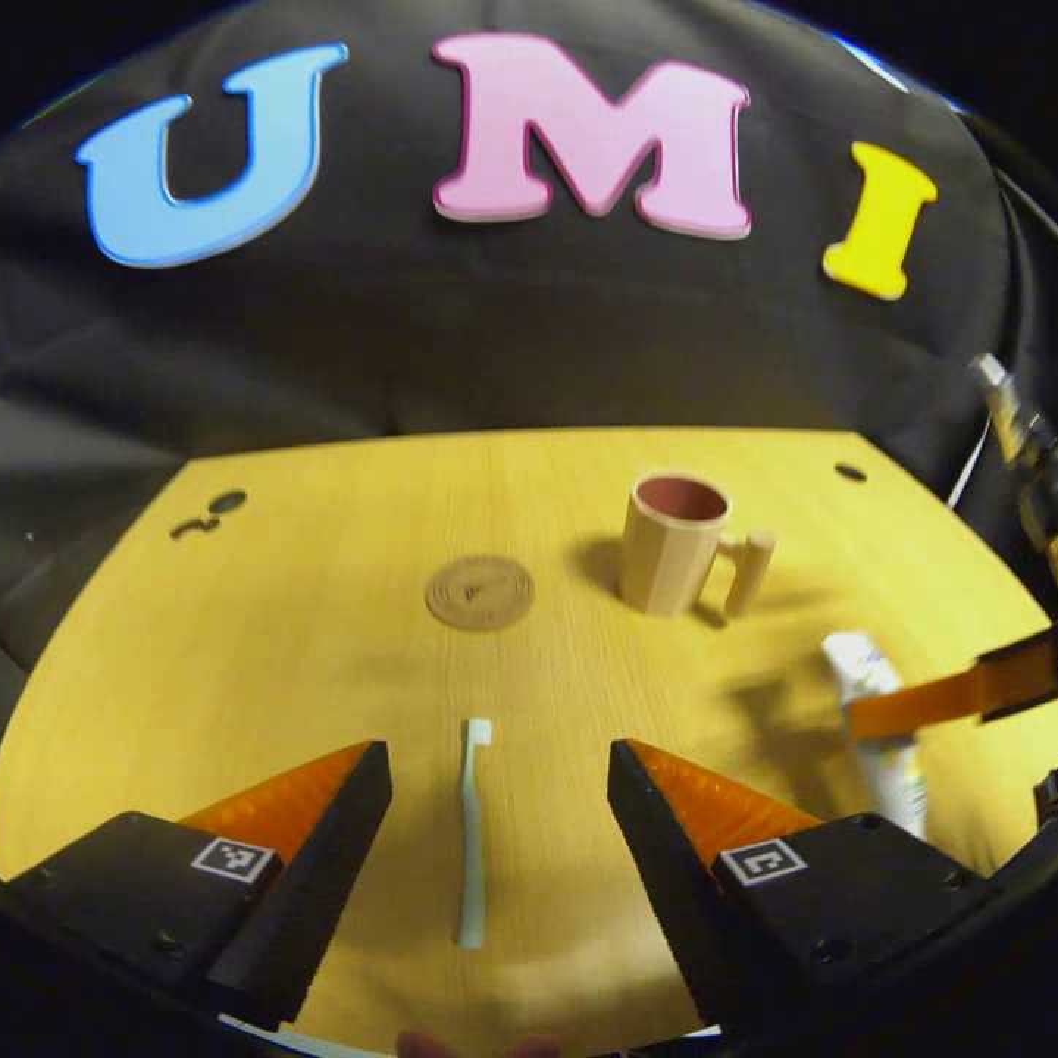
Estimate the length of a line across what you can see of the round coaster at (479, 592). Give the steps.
Actual size ~ 9.4 cm
Edges: (425, 592), (532, 592)
Apparent size = 532 - 425 = 107 px
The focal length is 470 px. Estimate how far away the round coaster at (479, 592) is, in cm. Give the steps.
Depth = focal length * actual size / apparent size = 470 * 9.4 / 107 = 41.3 cm
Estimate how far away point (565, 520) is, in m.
0.495
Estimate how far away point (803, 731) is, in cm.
26.5
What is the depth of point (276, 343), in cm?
48.4
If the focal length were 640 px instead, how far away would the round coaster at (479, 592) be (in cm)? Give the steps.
Depth = focal length * actual size / apparent size = 640 * 9.4 / 107 = 56.2 cm
